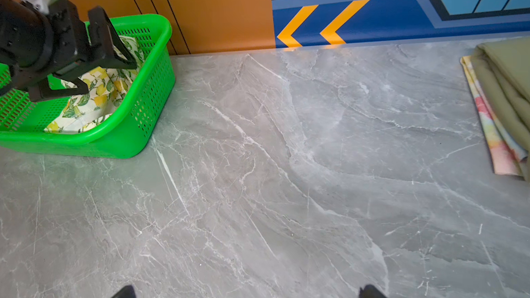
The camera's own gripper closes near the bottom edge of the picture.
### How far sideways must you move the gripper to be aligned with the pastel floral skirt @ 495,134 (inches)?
11.8 inches right.

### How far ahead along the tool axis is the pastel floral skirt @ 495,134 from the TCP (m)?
0.195 meters.

